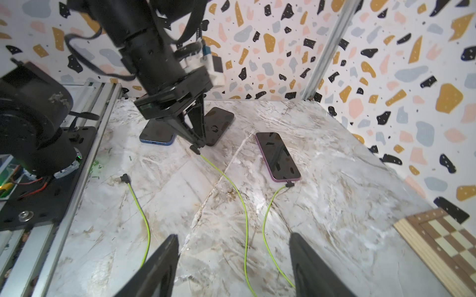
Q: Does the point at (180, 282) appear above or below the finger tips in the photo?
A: below
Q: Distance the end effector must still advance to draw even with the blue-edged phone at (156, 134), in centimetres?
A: 29.2 centimetres
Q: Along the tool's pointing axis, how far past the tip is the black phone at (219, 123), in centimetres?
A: 36.9 centimetres
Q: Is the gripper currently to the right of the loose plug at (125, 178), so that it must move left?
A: yes
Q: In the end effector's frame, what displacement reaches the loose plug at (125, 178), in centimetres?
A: 19.5 centimetres left, 9.0 centimetres down, 17.8 centimetres forward
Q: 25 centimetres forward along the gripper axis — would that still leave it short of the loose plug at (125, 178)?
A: no
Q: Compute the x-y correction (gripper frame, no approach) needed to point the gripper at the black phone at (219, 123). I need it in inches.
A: 1.8 inches left, 2.4 inches down
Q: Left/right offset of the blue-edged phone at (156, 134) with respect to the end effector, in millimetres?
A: 182 millimetres left
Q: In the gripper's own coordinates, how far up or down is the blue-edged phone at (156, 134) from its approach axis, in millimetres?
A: 58 millimetres down
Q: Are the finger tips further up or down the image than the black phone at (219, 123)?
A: down
